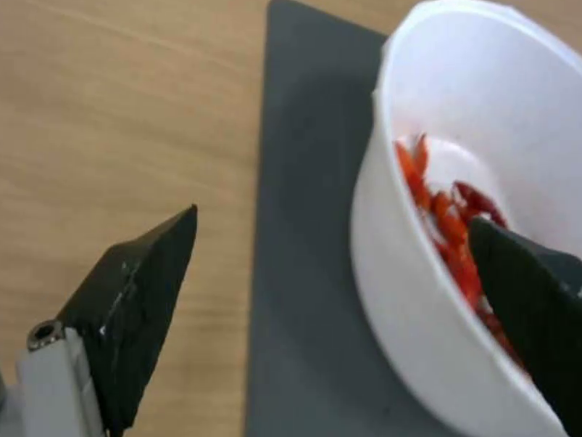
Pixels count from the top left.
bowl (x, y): (421, 329)
